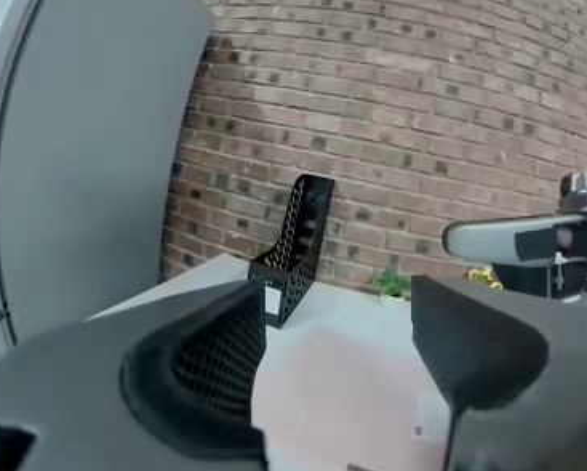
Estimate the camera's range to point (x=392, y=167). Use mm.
608
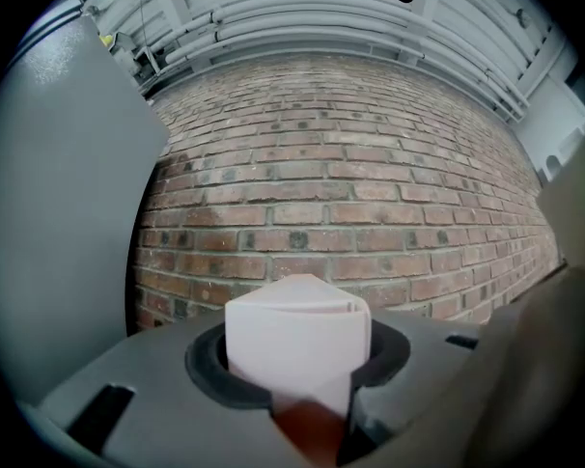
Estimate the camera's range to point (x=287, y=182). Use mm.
329
